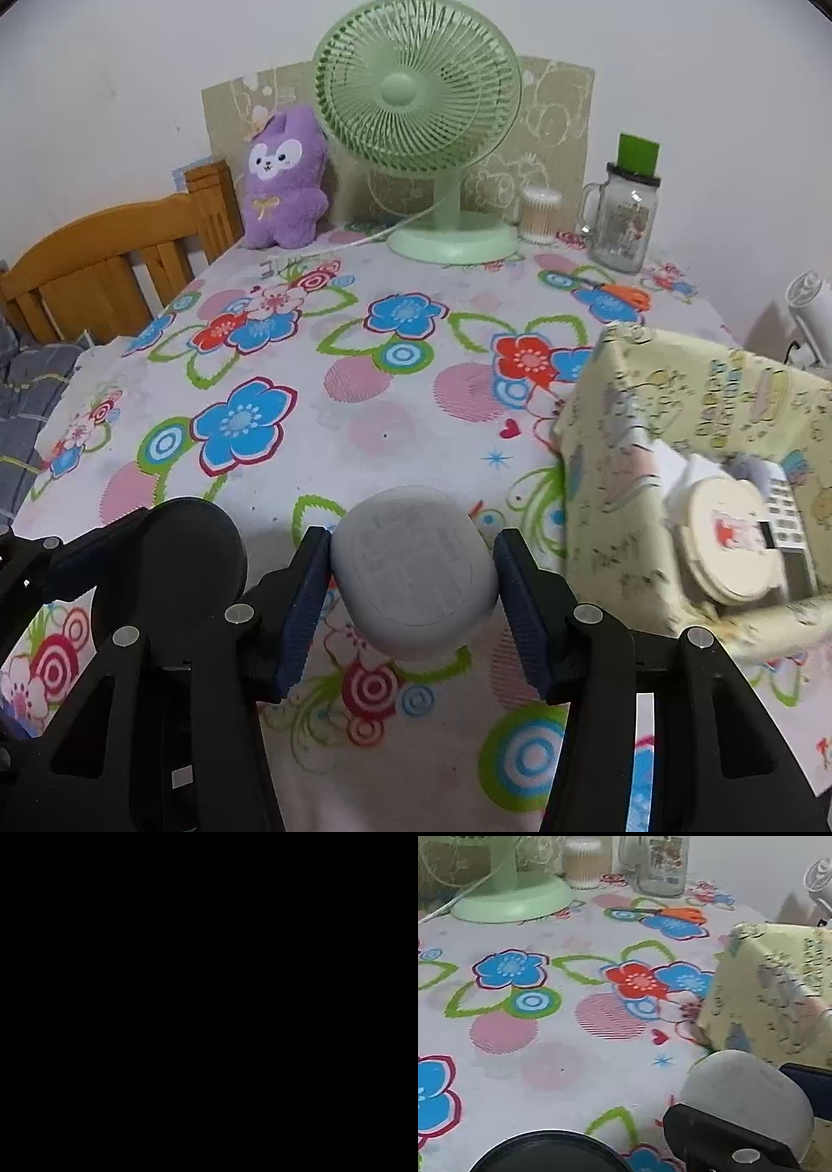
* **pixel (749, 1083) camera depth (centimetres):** 13.5
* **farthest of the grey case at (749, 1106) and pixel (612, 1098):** pixel (612, 1098)
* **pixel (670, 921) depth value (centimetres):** 49.7
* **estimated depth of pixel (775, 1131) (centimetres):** 12.3
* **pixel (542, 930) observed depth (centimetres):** 44.5
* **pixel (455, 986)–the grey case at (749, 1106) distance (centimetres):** 29.5
